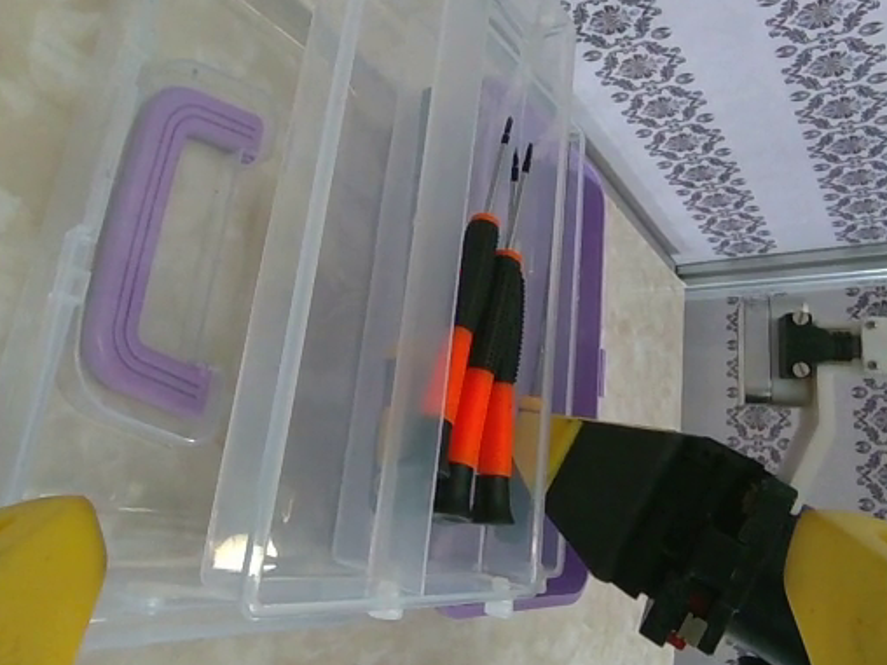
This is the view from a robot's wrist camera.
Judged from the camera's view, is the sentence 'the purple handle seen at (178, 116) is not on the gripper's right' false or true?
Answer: True
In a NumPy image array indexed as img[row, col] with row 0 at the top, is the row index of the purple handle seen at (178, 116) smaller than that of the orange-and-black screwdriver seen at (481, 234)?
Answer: Yes
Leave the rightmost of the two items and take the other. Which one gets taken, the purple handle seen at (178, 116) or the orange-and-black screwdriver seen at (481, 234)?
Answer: The purple handle
